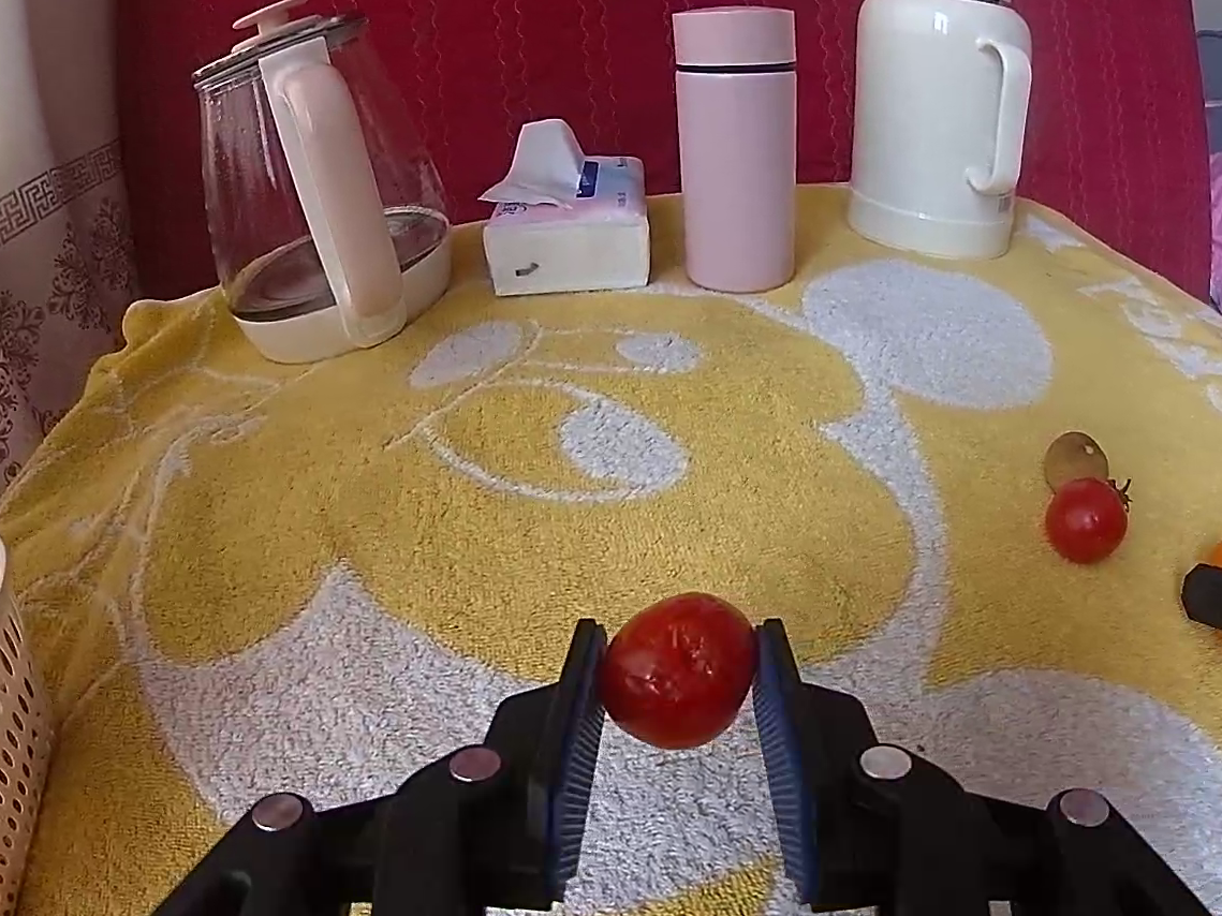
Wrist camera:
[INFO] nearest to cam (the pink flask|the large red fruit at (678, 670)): The large red fruit.
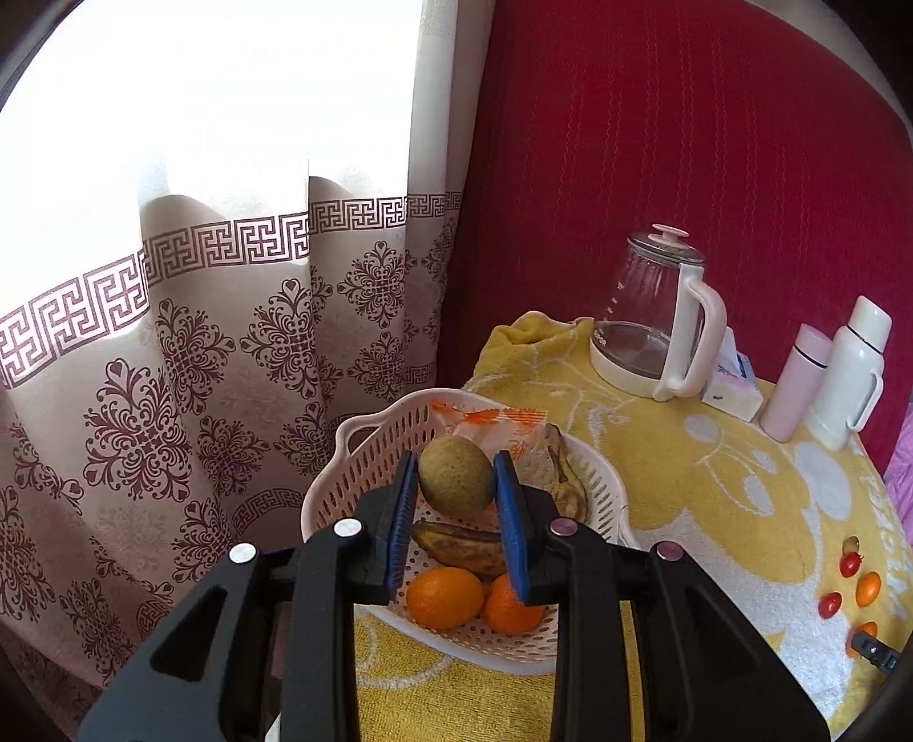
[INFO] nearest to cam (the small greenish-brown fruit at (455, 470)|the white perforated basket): The small greenish-brown fruit.
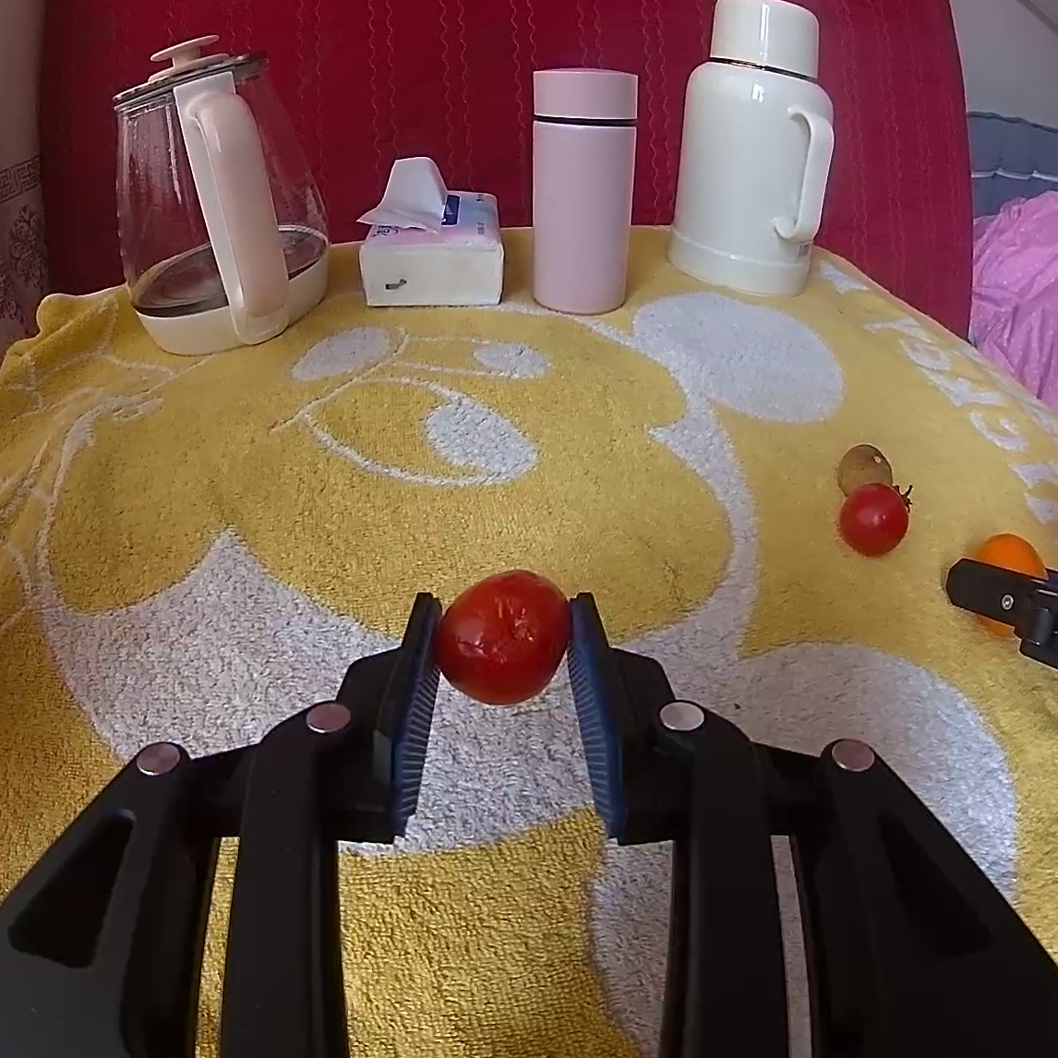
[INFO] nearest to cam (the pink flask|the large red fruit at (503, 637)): The large red fruit.
